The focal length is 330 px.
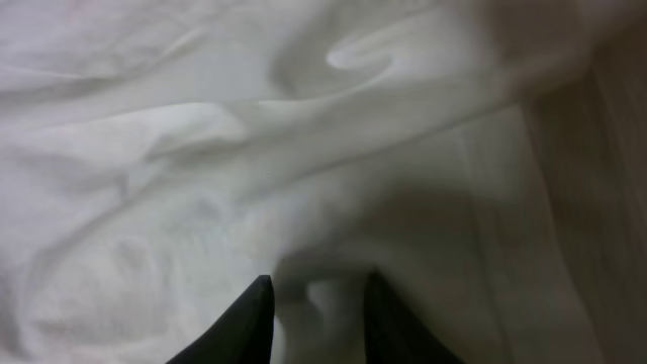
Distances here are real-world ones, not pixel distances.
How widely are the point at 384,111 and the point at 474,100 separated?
2.7 centimetres

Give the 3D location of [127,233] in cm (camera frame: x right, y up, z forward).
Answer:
(-7.0, -1.9, 11.9)

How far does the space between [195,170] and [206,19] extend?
2.29 inches

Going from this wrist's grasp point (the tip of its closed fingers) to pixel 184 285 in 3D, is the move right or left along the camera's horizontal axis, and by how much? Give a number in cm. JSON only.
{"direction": "left", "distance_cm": 4.6}

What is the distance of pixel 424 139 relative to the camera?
10.2 centimetres

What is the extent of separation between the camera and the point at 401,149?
103 millimetres

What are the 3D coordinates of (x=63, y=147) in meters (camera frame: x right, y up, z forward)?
(-0.104, 0.014, 0.132)

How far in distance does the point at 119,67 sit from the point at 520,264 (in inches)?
6.27

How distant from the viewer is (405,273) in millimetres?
99

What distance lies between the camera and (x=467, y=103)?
0.100 m

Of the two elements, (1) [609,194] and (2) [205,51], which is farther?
(2) [205,51]

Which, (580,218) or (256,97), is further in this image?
(256,97)

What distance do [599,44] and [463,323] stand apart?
88mm

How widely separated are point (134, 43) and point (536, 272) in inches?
6.40

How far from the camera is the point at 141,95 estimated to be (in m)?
0.127

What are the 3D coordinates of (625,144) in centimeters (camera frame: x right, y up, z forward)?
(8.5, 1.0, 9.1)

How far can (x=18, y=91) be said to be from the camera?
13.9 centimetres

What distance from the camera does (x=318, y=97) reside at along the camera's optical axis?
111 mm

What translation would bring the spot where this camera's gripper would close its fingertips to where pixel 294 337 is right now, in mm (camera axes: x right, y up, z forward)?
(-8, -14, 7)

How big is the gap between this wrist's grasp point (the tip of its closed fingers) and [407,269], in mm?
28

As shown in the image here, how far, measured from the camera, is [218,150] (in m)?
0.116

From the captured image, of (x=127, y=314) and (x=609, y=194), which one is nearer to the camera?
(x=609, y=194)

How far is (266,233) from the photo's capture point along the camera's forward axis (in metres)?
0.108

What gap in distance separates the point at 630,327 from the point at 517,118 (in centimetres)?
6.2

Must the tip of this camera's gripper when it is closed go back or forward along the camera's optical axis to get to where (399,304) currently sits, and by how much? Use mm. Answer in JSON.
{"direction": "back", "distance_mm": 20}
